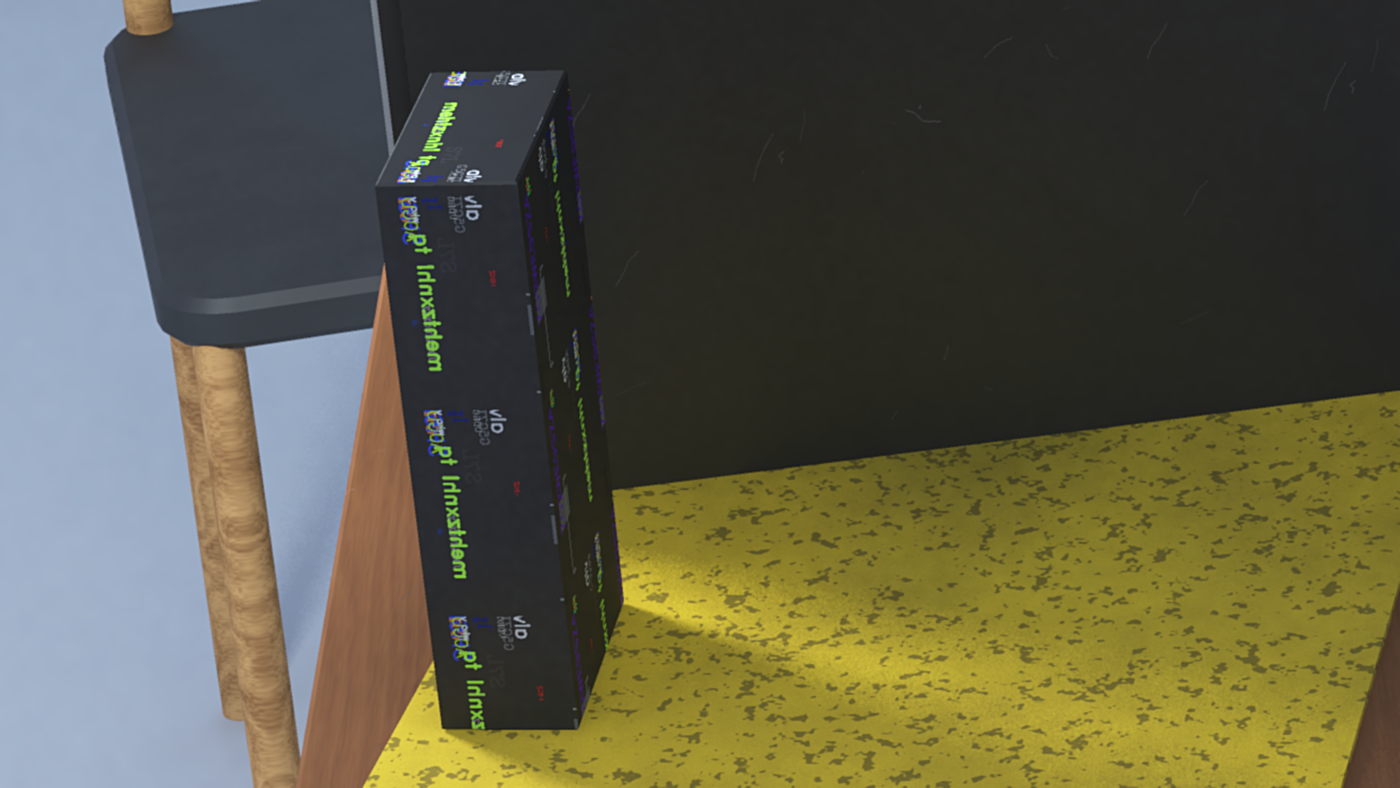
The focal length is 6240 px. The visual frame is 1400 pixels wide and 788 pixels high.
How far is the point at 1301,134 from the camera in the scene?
1.971 meters

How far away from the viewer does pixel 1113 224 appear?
1.978 meters

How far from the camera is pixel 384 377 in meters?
2.096

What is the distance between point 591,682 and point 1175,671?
17.5 cm

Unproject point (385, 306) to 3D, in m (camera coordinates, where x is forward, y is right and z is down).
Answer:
(2.146, -0.108, -0.030)

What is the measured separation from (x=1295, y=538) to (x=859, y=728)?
16.9cm

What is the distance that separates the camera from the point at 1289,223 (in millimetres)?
1984

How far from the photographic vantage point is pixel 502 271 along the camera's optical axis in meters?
1.795

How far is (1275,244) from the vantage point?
78.21 inches

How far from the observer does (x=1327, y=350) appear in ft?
6.577

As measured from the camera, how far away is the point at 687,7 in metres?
1.931

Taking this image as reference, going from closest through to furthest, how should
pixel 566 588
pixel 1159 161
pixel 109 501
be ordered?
pixel 566 588, pixel 1159 161, pixel 109 501

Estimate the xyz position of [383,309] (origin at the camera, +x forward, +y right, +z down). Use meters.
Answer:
(2.144, -0.109, -0.029)

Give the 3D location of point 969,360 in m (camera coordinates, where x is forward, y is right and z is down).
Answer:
(1.993, 0.086, -0.011)

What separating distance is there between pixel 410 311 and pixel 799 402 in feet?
0.729

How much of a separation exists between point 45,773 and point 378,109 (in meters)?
0.536

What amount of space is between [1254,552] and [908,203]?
0.158m

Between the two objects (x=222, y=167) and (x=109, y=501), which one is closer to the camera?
(x=222, y=167)

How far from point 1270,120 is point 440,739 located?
33.6 centimetres

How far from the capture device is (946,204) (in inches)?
77.51

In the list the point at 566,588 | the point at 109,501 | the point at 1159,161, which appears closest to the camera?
the point at 566,588

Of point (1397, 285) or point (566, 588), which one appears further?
point (1397, 285)
